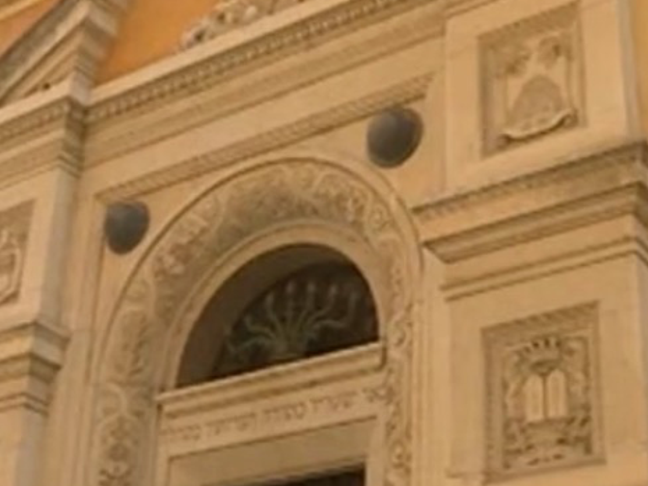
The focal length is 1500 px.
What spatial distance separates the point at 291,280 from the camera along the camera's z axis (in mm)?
9778

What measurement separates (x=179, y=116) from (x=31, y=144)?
1239 millimetres

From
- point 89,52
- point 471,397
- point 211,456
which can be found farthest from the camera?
point 89,52

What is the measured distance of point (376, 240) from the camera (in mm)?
8796

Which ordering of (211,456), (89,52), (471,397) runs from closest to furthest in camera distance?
(471,397) → (211,456) → (89,52)

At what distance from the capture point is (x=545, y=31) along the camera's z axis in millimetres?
8396

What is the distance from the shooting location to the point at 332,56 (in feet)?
31.0

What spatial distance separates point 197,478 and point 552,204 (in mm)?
2984

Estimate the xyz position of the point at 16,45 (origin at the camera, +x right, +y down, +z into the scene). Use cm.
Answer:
(-229, -147, 1098)

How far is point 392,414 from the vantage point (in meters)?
8.32

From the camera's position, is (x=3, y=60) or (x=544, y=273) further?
(x=3, y=60)

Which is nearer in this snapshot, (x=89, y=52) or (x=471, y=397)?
(x=471, y=397)

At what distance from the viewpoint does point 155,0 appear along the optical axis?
1087 centimetres

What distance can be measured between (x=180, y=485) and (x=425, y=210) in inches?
97.7

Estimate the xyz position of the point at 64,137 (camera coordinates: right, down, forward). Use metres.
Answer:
(-1.83, -0.75, 10.49)

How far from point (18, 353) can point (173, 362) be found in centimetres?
100

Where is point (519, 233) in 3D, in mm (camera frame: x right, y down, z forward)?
(996, -51, 7785)

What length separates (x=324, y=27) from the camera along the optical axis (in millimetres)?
9525

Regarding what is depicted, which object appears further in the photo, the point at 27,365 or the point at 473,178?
the point at 27,365

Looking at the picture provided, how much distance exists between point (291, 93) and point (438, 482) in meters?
3.08

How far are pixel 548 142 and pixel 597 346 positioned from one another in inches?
48.4

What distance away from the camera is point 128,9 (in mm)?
11002

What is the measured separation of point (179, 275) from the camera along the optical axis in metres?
9.76
